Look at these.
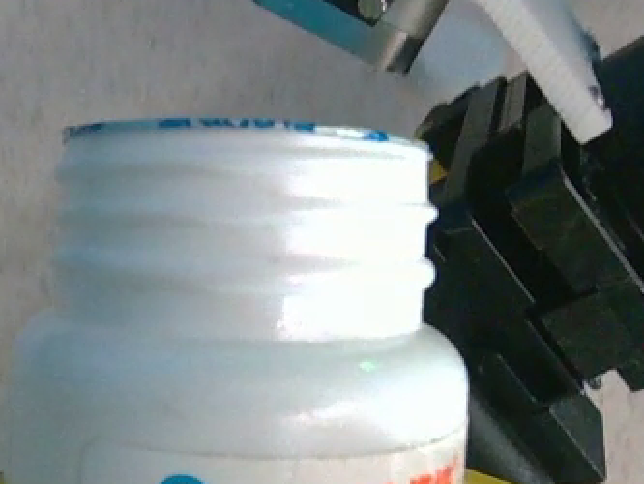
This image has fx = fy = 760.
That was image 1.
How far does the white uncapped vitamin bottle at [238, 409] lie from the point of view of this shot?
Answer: I'd say 5.5 cm.
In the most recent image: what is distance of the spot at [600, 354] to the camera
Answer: Maybe 14.1 cm.
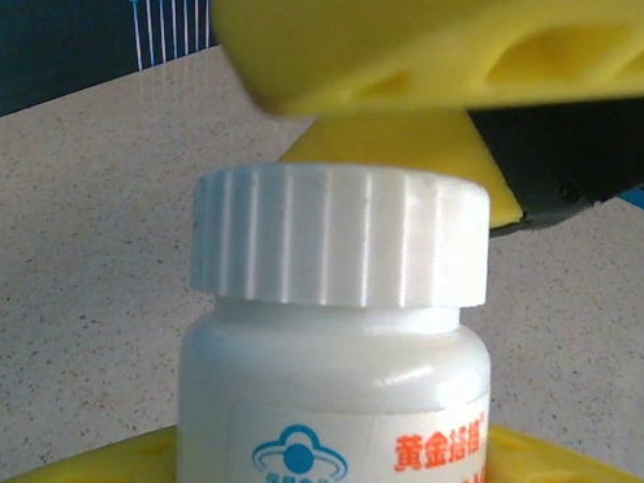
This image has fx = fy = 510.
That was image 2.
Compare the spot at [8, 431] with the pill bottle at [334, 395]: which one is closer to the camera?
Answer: The pill bottle at [334, 395].
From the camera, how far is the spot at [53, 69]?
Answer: Roughly 51.3 cm from the viewpoint.
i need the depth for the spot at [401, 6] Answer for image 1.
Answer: I'd say 14.7 cm.
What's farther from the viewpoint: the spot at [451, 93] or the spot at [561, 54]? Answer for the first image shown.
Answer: That would be the spot at [451, 93].
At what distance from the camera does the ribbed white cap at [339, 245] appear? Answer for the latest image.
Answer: Estimated at 5.2 cm.
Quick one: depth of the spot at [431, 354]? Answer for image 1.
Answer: It's roughly 6.7 cm from the lens.
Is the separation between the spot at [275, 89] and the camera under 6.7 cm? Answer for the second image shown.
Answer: yes
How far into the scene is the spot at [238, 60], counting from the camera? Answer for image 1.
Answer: It's about 34.6 cm away.
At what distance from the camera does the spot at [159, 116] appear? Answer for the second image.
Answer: It's roughly 54.0 cm from the lens.
